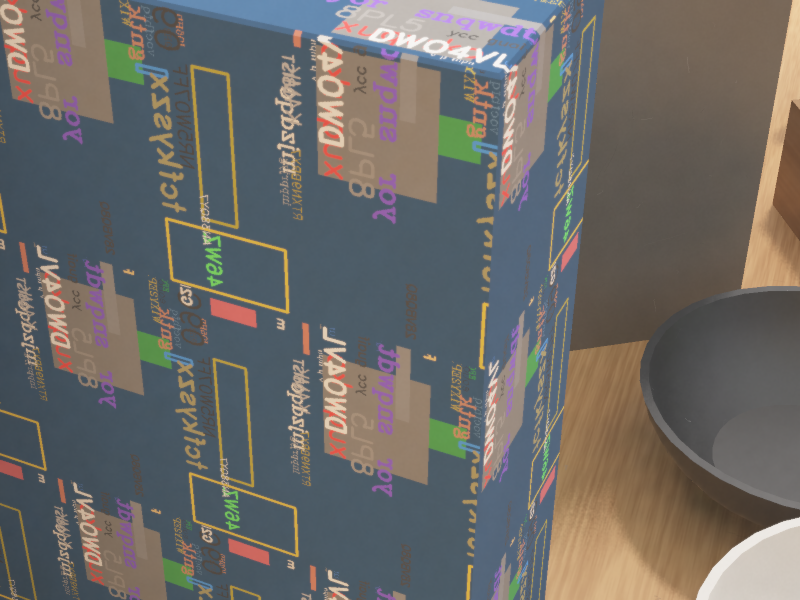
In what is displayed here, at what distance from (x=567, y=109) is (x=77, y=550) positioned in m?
0.181

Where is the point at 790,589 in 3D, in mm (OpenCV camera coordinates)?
(113, 84, 434)

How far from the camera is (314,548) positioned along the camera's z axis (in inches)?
13.89

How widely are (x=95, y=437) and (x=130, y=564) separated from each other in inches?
1.64

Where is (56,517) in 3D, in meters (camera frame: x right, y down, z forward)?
(-0.090, 0.057, 0.390)

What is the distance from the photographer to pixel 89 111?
1.010 ft

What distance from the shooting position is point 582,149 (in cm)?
33.0

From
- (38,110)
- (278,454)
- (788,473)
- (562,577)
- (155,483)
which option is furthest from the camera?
(788,473)

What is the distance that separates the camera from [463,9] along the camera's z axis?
0.285 metres

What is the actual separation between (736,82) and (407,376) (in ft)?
0.799

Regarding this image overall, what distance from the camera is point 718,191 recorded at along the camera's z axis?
1.745ft

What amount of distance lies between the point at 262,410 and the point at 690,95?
23.4 centimetres

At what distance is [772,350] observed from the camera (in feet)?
1.749

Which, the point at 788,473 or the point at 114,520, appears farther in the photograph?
the point at 788,473

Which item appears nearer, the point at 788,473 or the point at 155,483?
the point at 155,483

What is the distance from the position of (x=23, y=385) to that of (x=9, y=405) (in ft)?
0.033

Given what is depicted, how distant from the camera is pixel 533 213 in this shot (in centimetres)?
30.5

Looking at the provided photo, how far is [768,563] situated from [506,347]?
15.8 centimetres

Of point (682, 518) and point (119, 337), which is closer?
point (119, 337)

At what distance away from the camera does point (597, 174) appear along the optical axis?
515 mm

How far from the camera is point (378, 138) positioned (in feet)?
0.921

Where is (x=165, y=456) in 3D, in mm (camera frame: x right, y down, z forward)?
(-56, 37, 358)

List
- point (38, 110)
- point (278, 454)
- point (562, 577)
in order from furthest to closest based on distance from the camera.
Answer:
1. point (562, 577)
2. point (278, 454)
3. point (38, 110)
